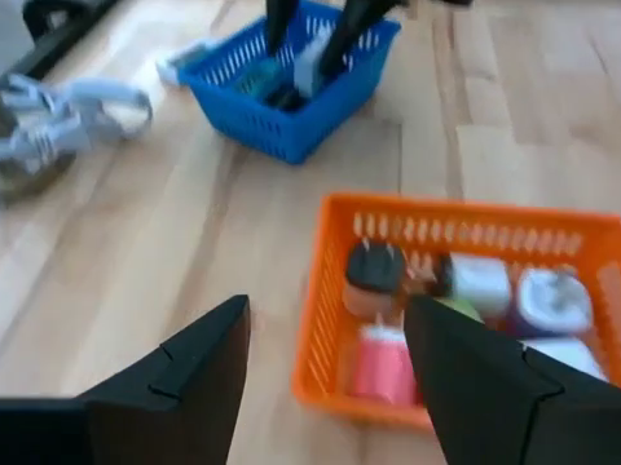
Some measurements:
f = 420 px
Between the surface at (529, 260) and the surface at (198, 171), the one that comes first in depth is the surface at (529, 260).
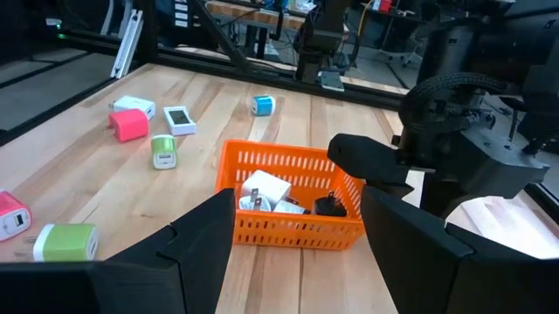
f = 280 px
Between the surface at (16, 211) and the surface at (380, 193), the one that comes first in depth is the surface at (380, 193).
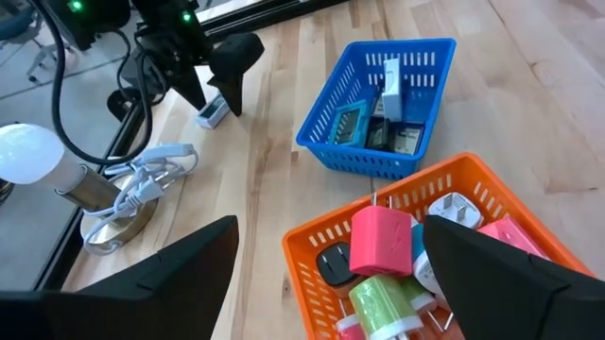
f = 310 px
Between the surface at (475, 14) and the surface at (137, 126), the one that comes first in depth is the surface at (475, 14).
